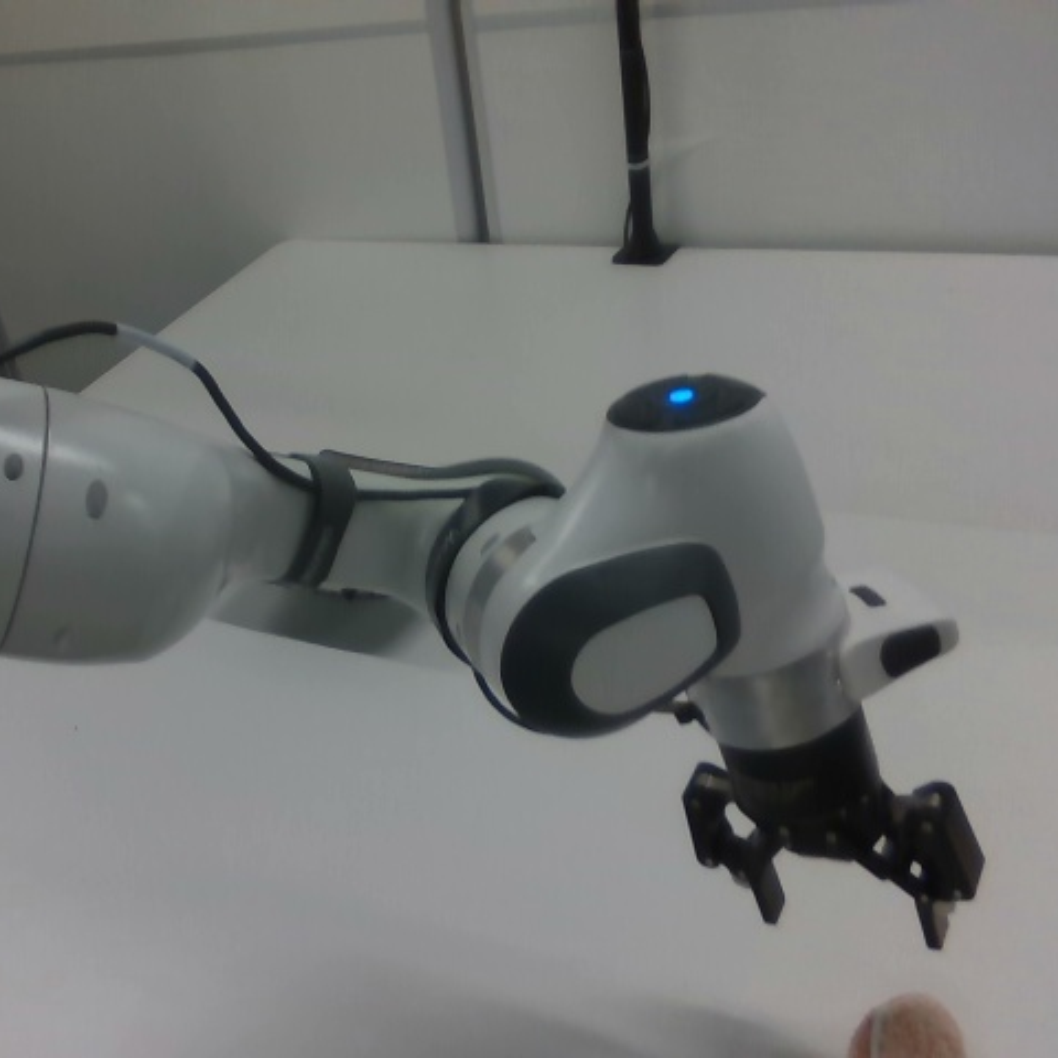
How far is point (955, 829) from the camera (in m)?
0.682
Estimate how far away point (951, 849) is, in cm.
67.1
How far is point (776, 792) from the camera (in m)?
0.675
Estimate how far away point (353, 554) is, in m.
0.666
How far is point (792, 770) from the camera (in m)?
0.663
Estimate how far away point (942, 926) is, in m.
0.714
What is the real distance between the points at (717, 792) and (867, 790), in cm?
9.0
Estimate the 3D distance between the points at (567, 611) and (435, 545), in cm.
11.0
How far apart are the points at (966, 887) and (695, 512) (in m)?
0.265
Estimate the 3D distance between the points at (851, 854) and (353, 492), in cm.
32.5
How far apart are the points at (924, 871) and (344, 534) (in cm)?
35.9
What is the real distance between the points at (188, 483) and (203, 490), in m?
0.010
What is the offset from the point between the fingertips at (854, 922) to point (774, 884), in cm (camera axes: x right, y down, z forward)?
-3.8, -1.5, 2.3
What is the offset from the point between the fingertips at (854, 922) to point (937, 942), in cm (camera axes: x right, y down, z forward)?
3.0, -0.2, -4.1
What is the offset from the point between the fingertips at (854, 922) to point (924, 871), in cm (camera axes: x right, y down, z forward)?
2.0, -4.1, -4.8
